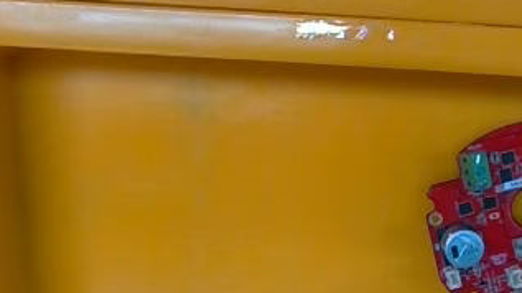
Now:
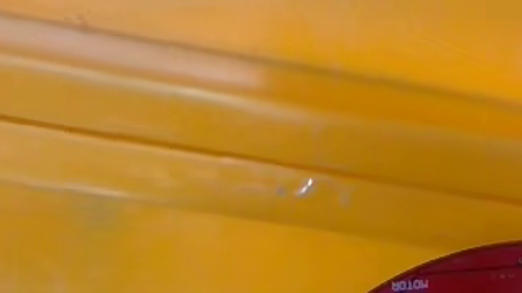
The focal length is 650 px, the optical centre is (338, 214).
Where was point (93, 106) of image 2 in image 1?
out of view
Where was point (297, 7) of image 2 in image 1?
out of view
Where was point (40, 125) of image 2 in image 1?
[163, 7]
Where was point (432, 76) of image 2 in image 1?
out of view
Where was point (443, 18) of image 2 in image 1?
out of view
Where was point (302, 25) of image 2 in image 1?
out of view
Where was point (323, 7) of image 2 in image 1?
out of view
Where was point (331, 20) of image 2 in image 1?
out of view
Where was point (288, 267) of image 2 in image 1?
[354, 135]
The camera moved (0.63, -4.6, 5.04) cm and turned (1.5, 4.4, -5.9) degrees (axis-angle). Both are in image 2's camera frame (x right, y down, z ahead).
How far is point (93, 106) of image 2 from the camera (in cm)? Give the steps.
Same point in image 1: out of view, so can't triangulate
Depth ≈ 15.2 cm
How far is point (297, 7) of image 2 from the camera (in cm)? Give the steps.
Same point in image 1: out of view, so can't triangulate
Depth ≈ 20.9 cm
